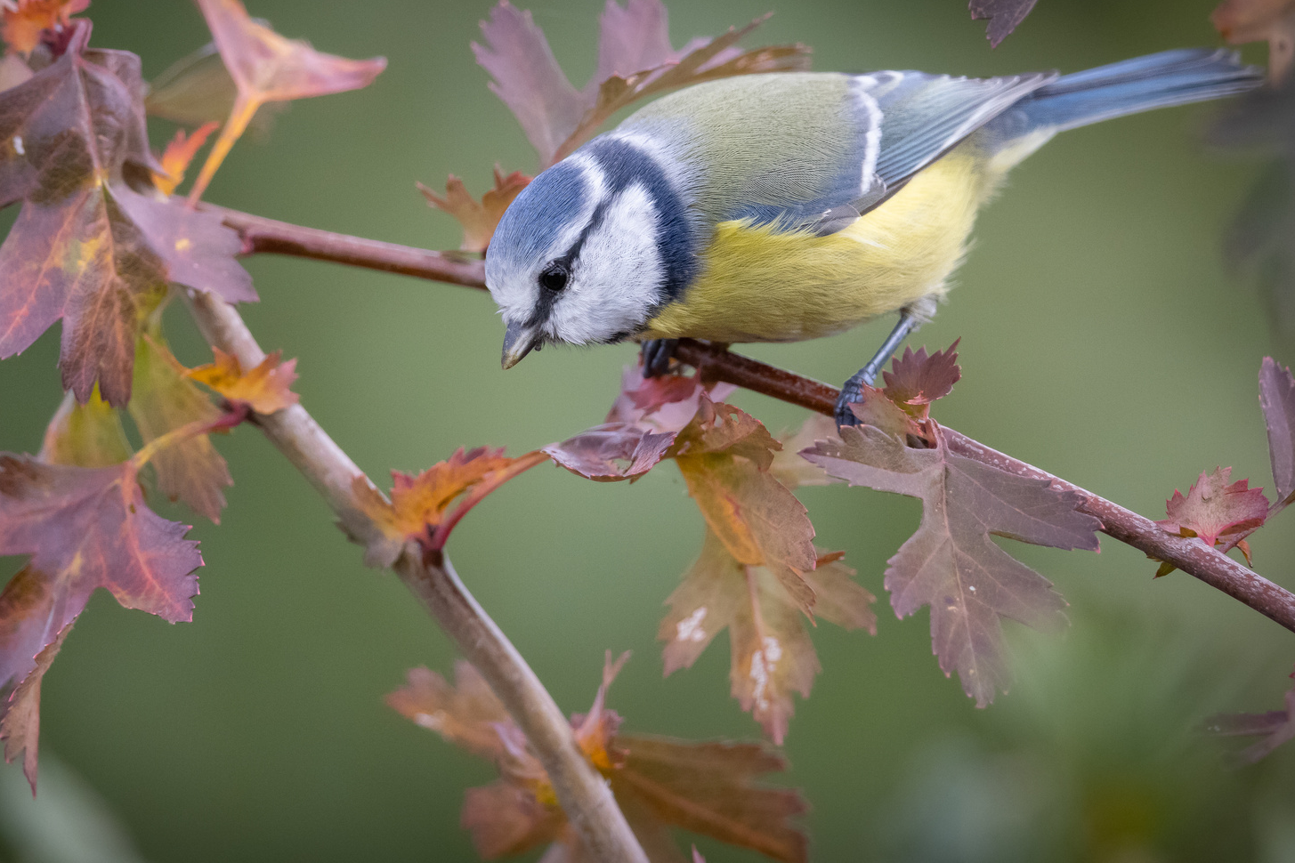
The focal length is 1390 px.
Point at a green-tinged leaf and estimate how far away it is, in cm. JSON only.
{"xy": [171, 414], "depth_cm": 17.4}
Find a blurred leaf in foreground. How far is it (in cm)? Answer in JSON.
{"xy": [627, 768], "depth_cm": 17.9}
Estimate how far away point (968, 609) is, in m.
0.143
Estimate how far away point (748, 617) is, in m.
0.174
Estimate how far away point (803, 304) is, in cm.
21.6
